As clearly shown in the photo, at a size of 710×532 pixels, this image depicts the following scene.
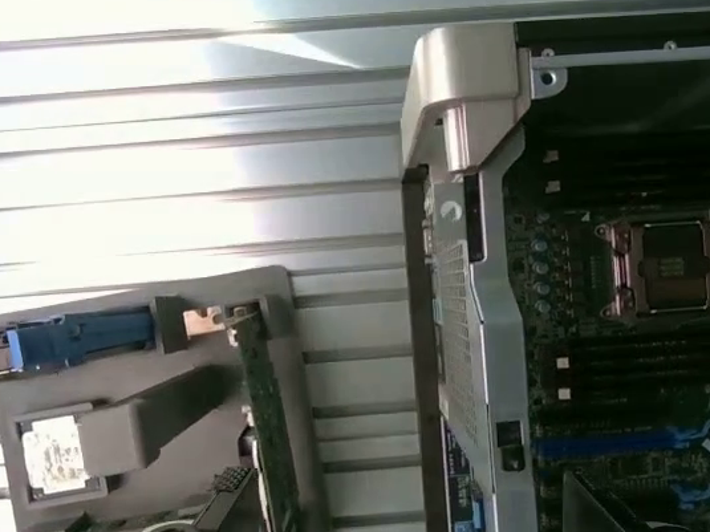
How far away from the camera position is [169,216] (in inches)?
14.98

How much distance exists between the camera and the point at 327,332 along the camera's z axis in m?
0.373

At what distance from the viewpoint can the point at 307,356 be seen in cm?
37.3

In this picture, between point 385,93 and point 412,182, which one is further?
point 385,93

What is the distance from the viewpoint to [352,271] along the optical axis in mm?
375

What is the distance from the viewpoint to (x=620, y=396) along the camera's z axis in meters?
0.344

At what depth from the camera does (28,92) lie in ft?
1.273

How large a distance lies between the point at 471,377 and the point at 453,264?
2.28 inches

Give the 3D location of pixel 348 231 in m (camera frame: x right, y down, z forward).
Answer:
(-0.004, -0.024, 0.376)

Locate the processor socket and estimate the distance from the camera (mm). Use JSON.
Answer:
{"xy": [666, 262], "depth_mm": 346}

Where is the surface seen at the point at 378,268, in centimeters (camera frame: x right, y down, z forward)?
(1.7, 0.2, 37.4)

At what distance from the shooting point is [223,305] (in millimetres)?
369

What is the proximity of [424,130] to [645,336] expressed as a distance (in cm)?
22.3

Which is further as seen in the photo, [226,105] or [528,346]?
[226,105]

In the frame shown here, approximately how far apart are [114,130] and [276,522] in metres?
0.289

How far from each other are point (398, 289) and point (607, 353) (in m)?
0.149

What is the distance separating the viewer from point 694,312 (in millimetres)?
344

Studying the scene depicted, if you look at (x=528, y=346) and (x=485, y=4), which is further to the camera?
(x=485, y=4)

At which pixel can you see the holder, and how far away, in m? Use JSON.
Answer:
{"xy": [141, 411], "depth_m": 0.234}
